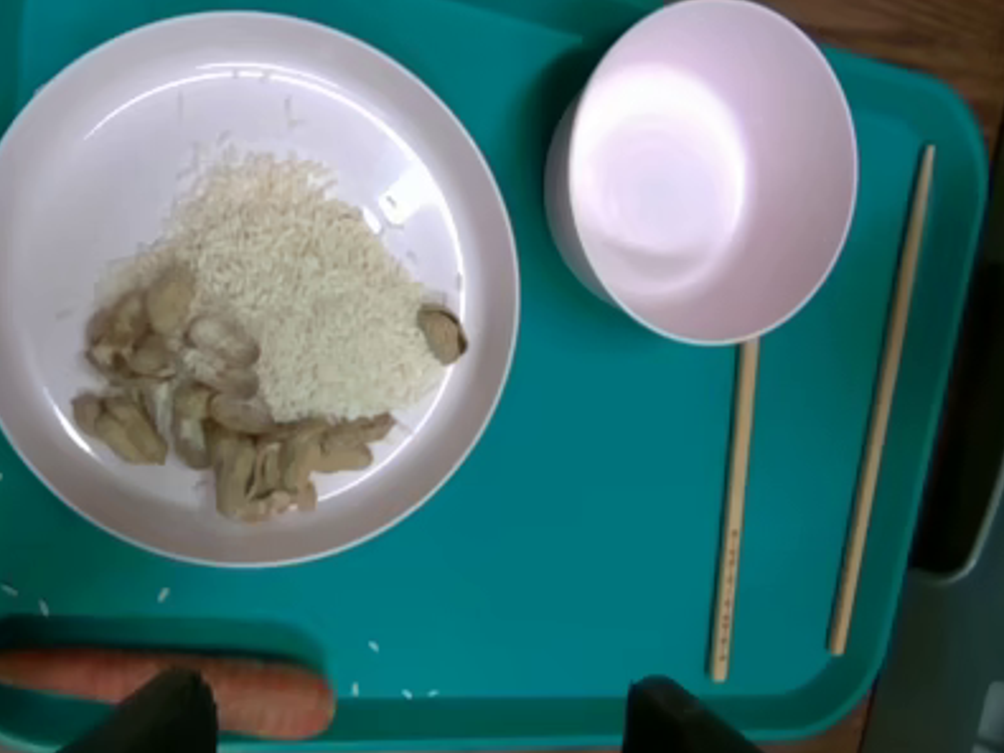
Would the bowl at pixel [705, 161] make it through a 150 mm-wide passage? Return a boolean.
True

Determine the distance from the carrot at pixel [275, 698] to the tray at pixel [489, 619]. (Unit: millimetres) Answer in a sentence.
The 3D distance between the carrot at pixel [275, 698] and the tray at pixel [489, 619] comes to 95 mm.

